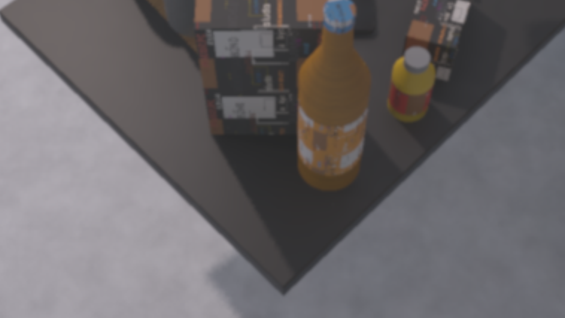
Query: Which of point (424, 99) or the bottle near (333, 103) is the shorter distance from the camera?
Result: the bottle near (333, 103)
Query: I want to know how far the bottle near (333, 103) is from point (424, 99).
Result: 212 millimeters
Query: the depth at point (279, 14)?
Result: 910 millimeters
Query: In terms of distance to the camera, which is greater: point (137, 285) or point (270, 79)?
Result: point (137, 285)
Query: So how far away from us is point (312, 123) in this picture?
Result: 932 millimeters
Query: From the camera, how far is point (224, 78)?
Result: 982 millimeters
